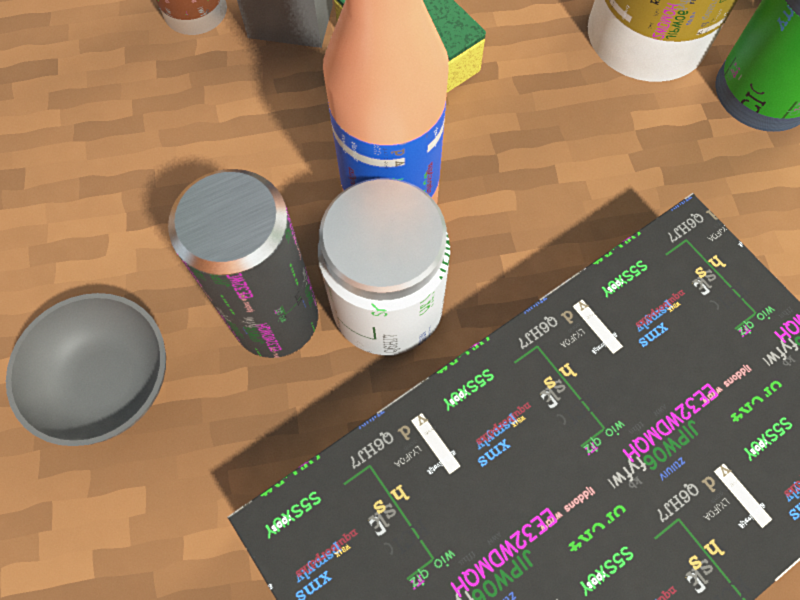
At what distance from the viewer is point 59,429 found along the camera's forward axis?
40.2 centimetres

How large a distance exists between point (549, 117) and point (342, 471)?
28.5 cm

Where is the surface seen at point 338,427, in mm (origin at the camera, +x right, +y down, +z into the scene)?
(-36, 74, 417)

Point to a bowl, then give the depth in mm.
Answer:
(86,370), 426 mm

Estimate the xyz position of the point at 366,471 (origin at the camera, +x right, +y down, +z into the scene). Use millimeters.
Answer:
(-17, 86, 357)

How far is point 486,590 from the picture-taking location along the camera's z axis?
33.6 cm

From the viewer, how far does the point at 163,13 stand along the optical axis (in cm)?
51.3

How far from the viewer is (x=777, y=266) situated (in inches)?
17.79

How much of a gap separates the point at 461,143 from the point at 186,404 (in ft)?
0.808

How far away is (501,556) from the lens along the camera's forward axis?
342 mm

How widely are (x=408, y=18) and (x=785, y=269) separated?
0.988 ft

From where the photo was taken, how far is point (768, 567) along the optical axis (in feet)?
1.113

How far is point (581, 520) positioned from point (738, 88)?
0.310 metres

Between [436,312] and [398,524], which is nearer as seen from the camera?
[398,524]

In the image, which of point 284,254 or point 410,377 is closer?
point 284,254

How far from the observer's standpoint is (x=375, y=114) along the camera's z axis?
12.98 inches

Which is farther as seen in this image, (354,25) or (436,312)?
(436,312)

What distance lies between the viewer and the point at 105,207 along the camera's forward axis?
47.1 centimetres
